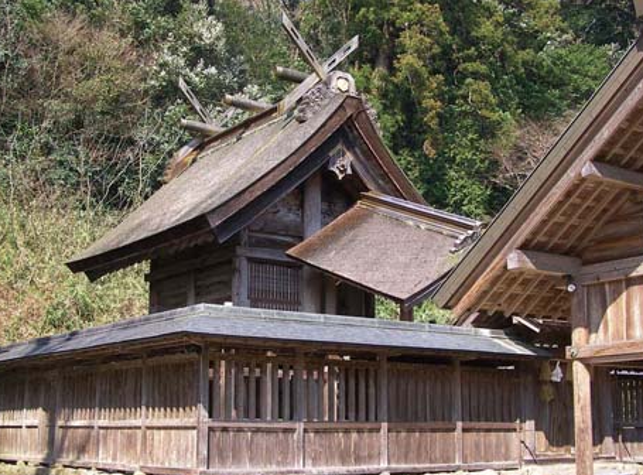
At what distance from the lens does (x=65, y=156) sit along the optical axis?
32846 millimetres

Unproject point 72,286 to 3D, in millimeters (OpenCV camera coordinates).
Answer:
(-7710, 1512, 28136)

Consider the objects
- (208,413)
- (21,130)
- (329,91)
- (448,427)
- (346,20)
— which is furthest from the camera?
(346,20)

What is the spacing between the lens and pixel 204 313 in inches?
485

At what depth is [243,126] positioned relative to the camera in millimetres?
22510

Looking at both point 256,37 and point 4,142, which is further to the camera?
point 256,37

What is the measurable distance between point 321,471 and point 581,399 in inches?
166

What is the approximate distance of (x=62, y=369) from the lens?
53.9 ft

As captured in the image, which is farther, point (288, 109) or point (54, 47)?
point (54, 47)

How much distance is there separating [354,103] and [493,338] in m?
6.09

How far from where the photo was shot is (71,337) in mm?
15894

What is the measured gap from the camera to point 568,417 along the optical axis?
1602cm

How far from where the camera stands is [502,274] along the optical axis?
11572mm

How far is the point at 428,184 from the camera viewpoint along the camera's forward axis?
125 ft

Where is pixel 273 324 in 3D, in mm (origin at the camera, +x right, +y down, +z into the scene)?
(-676, 1223, 12777)

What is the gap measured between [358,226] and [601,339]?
8167 millimetres

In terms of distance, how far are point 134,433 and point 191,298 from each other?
5.43 meters

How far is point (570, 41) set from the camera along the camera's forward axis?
148 feet

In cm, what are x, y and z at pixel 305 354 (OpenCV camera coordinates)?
(-23, 172, 1343)

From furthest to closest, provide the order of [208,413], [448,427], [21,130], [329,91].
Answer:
[21,130] > [329,91] > [448,427] > [208,413]

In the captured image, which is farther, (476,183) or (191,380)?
(476,183)

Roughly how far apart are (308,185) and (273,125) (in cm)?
255

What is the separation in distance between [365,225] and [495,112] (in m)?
20.2
